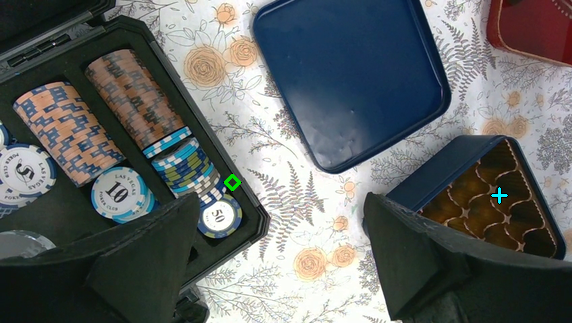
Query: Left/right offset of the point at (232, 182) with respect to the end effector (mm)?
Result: Around 45 millimetres left.
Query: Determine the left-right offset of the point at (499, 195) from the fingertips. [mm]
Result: That's 257 millimetres right.
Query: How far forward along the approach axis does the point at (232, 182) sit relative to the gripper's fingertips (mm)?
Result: It's 67 millimetres.
